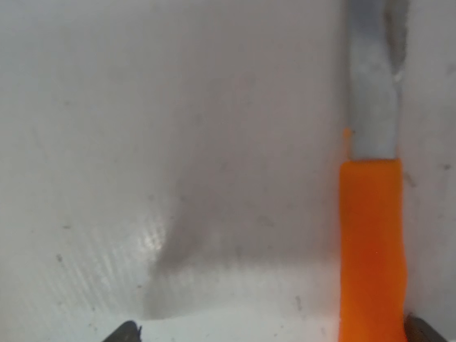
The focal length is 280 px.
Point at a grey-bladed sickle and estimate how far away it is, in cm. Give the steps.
Pixel: (369, 93)
Endpoints: (349, 38), (405, 41)
Apparent size = sqrt((405 - 349)**2 + (41 - 38)**2) = 56 px
Real size ~ 1.2 cm
Distance from the camera = focal length * real size / apparent size = 280 * 1.2 / 56 = 6.0 cm
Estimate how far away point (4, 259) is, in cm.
9.3
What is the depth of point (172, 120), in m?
0.072
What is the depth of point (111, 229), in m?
0.085
